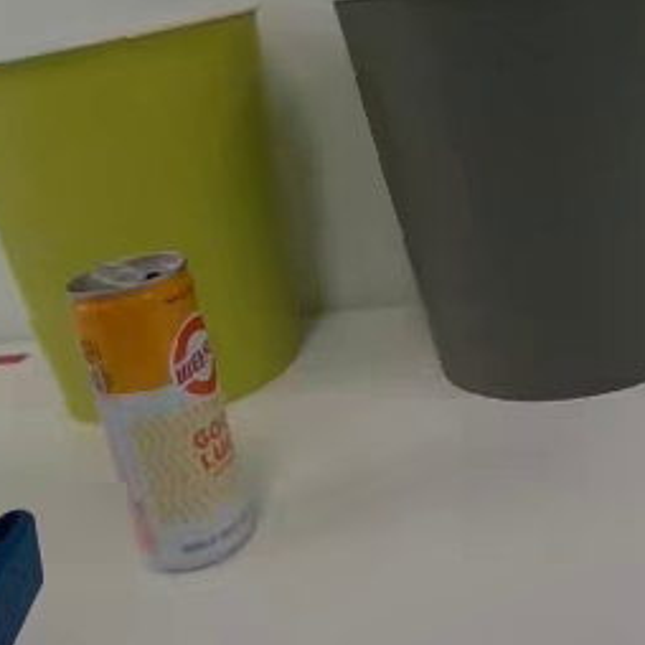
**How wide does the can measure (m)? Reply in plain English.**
To grasp the can, the gripper must open about 0.053 m.

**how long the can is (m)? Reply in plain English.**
A ruler laid along the can would read about 0.139 m.

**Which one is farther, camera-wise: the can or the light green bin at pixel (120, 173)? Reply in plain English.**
Out of the can and the light green bin at pixel (120, 173), the one further from the camera is the light green bin.

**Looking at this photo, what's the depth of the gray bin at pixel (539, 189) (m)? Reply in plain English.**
The z-distance from the camera to the gray bin at pixel (539, 189) is 0.495 m.

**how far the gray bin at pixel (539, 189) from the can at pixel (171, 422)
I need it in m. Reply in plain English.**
The gray bin at pixel (539, 189) and the can are 0.208 m apart.

